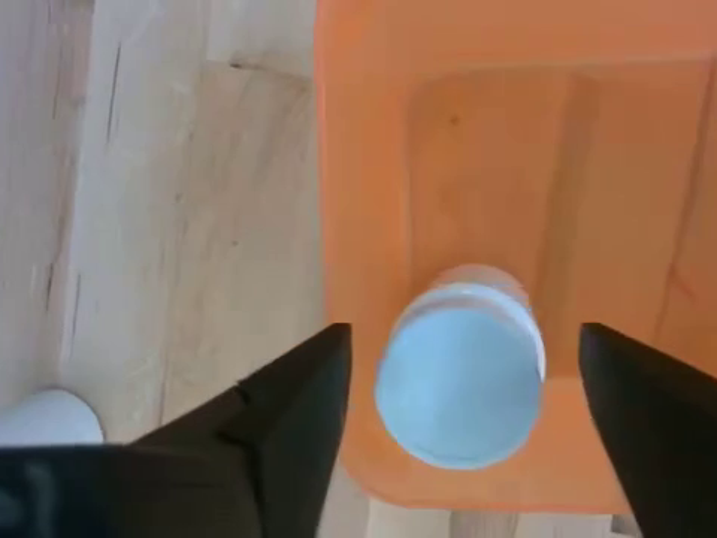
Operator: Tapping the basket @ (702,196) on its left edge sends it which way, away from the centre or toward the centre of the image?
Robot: away from the centre
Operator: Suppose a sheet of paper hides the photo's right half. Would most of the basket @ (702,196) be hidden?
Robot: yes
